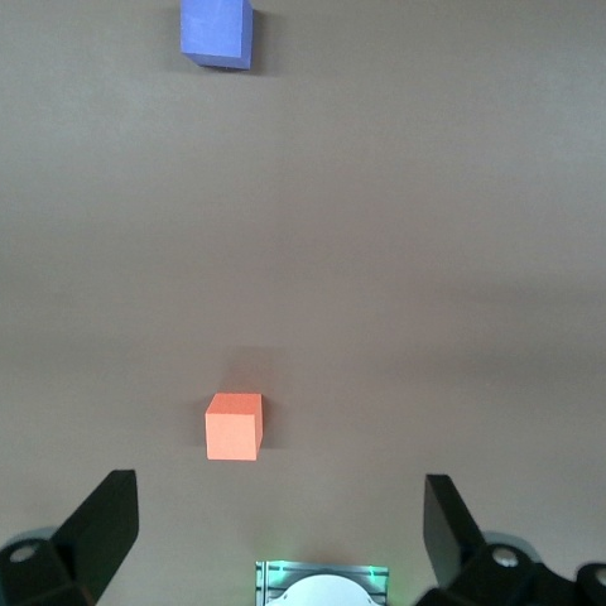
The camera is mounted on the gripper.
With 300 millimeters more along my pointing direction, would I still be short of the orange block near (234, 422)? Yes.
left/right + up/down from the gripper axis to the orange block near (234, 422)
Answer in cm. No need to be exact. left: 9, down: 13
